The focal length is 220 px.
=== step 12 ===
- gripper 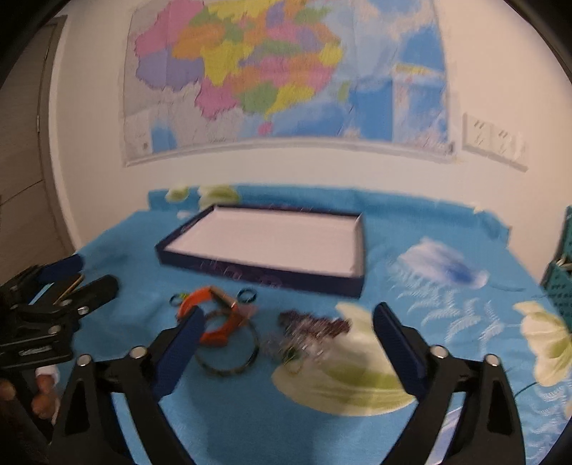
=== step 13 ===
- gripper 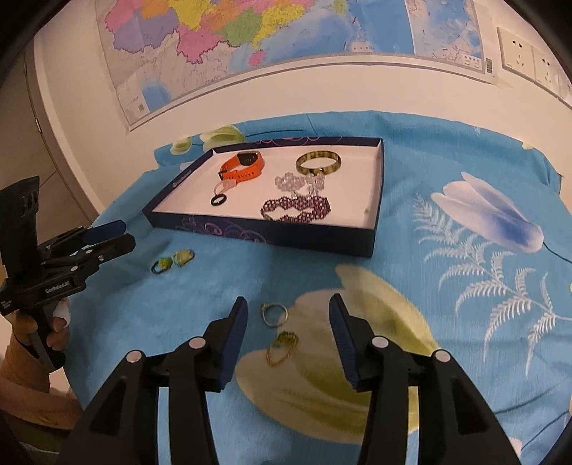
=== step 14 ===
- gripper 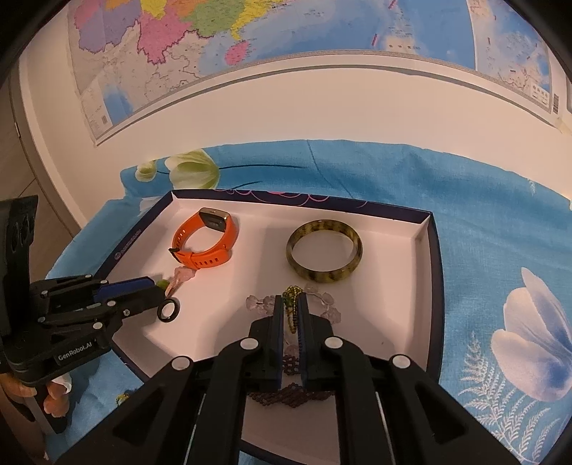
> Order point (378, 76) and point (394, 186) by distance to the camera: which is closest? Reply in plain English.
Point (378, 76) is nearer the lens.
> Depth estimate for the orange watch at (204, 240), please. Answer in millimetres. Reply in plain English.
Looks like 214 mm.
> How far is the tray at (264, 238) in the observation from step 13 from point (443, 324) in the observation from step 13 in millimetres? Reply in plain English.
Best guess: 160 mm.
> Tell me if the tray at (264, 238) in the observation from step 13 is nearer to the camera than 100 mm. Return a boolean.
false
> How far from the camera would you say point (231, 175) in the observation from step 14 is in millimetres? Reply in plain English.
298 mm, roughly.
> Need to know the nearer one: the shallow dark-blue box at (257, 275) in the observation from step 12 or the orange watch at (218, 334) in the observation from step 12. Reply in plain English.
The orange watch, I think.
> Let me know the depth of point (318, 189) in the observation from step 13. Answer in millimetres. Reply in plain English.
Point (318, 189) in the observation from step 13 sits about 242 mm away.
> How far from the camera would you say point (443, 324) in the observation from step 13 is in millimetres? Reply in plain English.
Around 113 mm.
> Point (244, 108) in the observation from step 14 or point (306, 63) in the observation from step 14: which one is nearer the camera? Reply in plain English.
point (306, 63) in the observation from step 14
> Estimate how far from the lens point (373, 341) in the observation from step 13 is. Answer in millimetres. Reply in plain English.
75 mm or so.
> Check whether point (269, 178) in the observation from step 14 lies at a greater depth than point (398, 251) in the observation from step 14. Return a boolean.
true
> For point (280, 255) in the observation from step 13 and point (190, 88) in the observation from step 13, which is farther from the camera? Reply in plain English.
That would be point (190, 88) in the observation from step 13.
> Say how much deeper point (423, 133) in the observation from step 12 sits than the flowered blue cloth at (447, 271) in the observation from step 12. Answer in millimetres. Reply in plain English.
About 94 mm.
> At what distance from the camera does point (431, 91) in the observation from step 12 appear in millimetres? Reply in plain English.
About 298 mm from the camera.
